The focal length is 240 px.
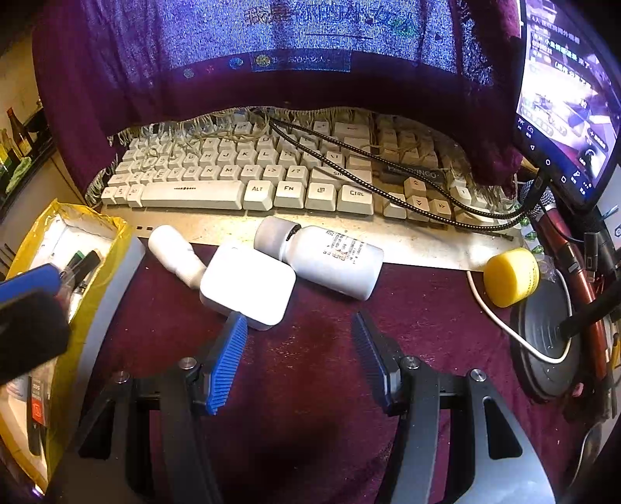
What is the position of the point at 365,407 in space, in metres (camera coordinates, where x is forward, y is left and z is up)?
(0.110, -0.037, -0.086)

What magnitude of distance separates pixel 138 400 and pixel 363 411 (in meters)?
0.111

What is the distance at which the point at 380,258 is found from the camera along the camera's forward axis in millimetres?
129

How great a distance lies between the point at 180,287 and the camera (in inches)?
6.26

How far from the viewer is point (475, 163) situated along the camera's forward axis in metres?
0.153

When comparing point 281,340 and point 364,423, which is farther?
point 281,340

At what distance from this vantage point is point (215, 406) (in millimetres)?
66

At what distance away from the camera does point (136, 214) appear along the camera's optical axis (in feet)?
0.641

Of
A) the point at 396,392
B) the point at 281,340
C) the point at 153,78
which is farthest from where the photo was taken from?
the point at 153,78

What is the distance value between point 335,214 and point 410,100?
0.131 meters

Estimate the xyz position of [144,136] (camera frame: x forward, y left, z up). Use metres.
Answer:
(0.217, 0.183, 0.141)

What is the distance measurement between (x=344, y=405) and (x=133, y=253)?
7.41 inches

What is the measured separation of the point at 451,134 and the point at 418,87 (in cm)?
5.5

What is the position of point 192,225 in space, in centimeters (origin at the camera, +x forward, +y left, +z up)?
(18.5, 8.9, 2.5)

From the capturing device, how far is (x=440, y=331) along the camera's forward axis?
0.424 ft

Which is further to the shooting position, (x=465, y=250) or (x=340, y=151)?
(x=340, y=151)

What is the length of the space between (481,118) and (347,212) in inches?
5.32

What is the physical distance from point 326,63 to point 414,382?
0.737 feet

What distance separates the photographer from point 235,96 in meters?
0.187

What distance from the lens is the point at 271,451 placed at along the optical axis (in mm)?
99

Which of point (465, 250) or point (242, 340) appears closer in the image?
point (242, 340)

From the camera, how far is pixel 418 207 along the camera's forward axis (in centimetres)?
15.6

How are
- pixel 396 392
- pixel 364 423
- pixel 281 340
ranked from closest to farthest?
pixel 396 392
pixel 364 423
pixel 281 340
